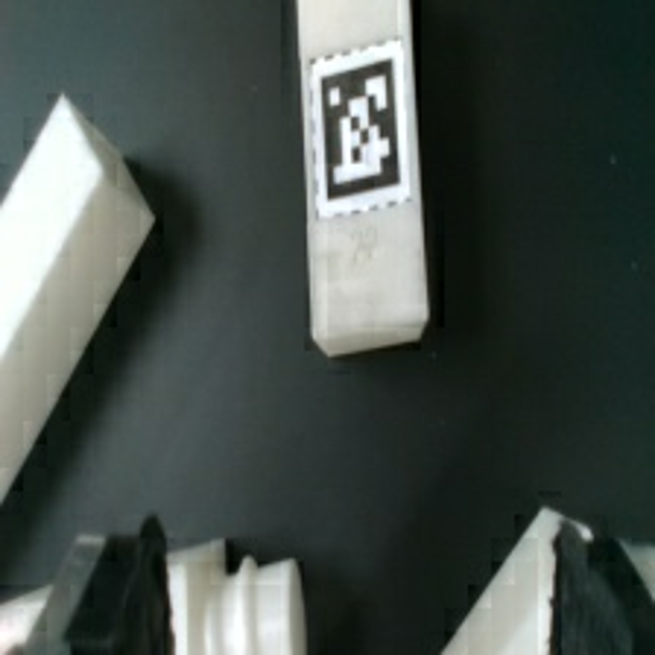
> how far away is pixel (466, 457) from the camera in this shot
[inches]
Around 5.5 inches
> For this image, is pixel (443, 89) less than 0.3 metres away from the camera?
Yes
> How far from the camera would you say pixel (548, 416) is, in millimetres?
Around 139 millimetres
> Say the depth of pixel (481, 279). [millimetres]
Around 144 millimetres
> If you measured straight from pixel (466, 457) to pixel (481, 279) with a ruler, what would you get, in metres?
Around 0.031 metres
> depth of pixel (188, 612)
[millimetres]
Around 118 millimetres
